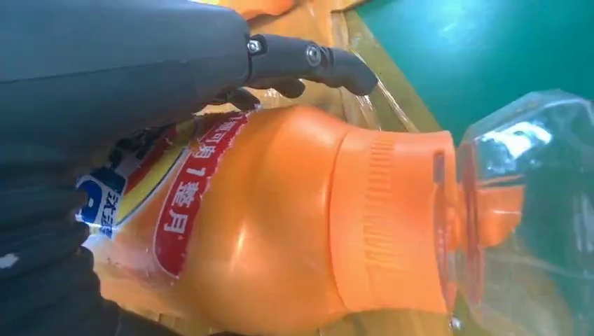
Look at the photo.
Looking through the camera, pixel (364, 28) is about 0.25 meters away.
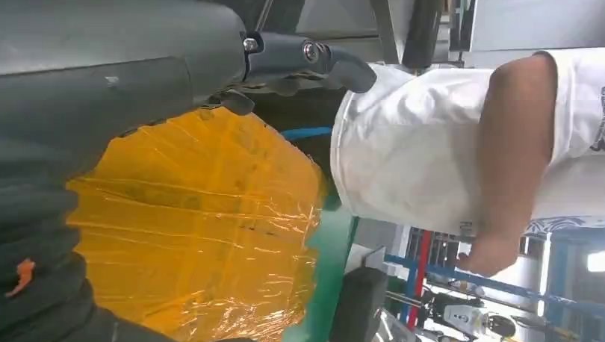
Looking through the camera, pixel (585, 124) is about 0.40 meters away.
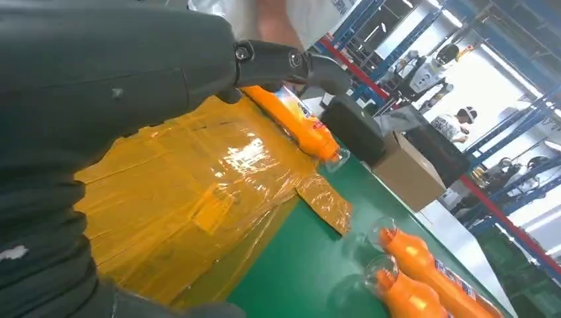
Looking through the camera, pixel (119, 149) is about 0.30 meters away.
